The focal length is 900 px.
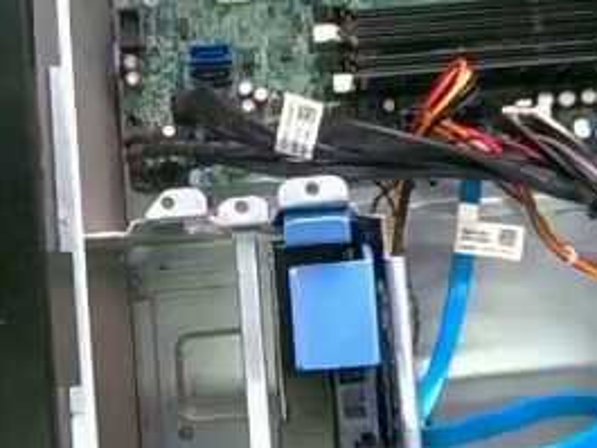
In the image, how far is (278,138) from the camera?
0.297 meters

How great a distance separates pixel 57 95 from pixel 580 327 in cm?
25.0

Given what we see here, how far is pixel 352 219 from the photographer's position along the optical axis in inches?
8.98

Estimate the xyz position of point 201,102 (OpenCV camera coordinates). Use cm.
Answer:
(-3.4, -4.3, 31.8)

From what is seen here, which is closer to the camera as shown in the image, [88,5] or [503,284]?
[88,5]

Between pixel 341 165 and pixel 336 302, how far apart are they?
0.280 ft

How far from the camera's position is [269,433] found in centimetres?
22.6

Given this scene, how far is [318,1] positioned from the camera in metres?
0.367

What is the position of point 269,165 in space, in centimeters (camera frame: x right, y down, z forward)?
(-1.0, -2.0, 30.8)

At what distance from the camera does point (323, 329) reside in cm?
22.4

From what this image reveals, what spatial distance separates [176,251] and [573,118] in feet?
0.566

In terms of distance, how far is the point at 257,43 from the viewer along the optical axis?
36.8 centimetres

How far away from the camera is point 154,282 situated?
379mm

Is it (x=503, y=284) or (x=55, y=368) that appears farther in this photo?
(x=503, y=284)

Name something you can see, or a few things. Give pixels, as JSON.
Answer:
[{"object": "flat blue wire", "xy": [521, 437]}]

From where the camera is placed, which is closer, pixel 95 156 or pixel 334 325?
pixel 334 325

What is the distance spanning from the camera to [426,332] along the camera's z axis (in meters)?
0.378
